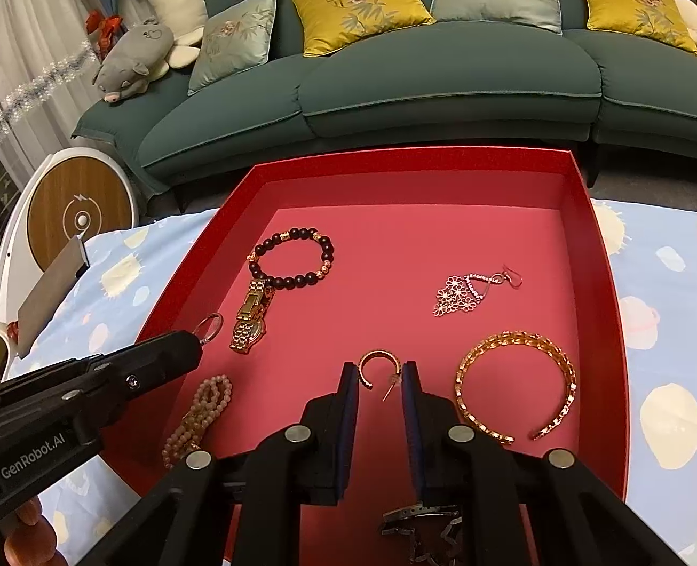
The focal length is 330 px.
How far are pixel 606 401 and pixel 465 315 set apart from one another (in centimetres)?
9.2

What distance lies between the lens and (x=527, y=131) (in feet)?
2.013

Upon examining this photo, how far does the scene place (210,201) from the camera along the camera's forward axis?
1.230 meters

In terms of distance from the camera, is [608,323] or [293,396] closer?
[608,323]

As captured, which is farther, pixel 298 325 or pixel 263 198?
pixel 263 198

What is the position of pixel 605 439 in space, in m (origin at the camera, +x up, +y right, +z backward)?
(-0.058, 0.092, -0.082)

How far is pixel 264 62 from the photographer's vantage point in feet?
3.045

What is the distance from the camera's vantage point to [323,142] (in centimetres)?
79.6

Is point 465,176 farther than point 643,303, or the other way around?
point 465,176

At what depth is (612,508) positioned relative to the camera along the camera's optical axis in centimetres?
3.8

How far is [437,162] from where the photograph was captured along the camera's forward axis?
8.02 inches

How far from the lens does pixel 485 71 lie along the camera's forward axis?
529 millimetres

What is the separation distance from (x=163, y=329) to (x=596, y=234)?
247 mm

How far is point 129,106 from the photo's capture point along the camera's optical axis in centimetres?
91.1

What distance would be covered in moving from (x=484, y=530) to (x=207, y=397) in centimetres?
17.6

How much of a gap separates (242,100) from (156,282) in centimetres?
70.5

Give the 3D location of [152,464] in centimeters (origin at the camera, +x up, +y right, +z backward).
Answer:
(-11.1, -12.5, -15.5)
